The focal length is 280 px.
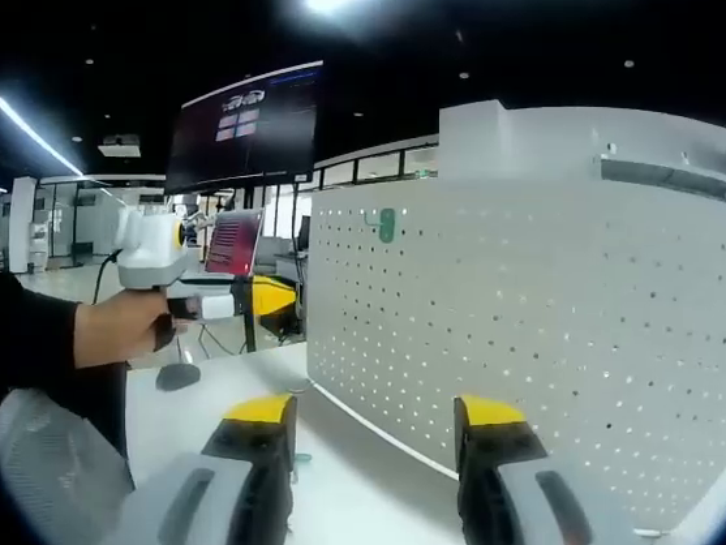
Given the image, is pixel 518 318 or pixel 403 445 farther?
pixel 403 445

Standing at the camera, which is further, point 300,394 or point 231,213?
point 231,213

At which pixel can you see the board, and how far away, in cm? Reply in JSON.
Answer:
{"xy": [563, 314], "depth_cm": 19.7}

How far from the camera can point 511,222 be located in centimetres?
23.2

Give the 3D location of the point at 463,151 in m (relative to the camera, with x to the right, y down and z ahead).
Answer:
(1.046, -1.264, 2.562)

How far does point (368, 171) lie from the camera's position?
445.1 cm

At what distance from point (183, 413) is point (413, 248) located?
452 mm

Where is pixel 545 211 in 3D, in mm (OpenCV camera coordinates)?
(164, -54, 206)

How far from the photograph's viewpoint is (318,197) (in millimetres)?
465

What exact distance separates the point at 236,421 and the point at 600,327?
266mm

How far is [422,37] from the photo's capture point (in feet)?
5.351

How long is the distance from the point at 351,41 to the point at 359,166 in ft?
8.724

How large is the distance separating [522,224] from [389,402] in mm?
292

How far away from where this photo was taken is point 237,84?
0.644 m

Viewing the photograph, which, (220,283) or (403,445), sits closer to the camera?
(220,283)

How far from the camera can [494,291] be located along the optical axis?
0.250 m

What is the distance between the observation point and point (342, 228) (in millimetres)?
418

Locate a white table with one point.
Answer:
[355,510]

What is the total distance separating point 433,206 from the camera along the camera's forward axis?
0.298 meters
